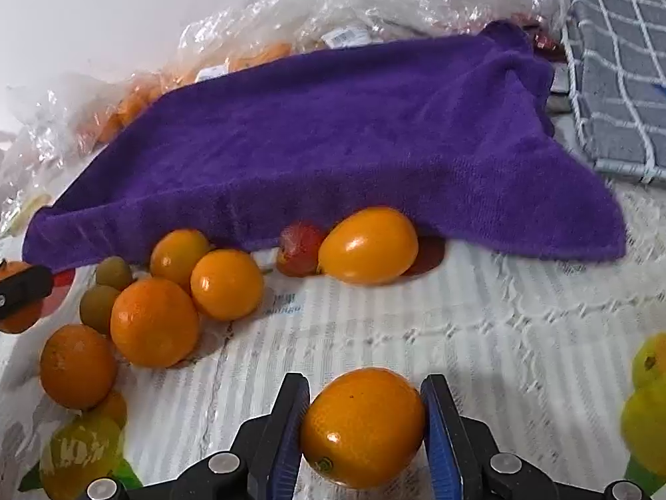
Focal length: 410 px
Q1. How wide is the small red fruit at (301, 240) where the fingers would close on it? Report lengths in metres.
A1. 0.019

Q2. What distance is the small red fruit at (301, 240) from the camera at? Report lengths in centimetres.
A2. 18.4

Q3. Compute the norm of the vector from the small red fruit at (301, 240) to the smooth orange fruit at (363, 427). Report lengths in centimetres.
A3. 10.8

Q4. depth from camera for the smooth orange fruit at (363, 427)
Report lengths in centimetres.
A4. 9.5

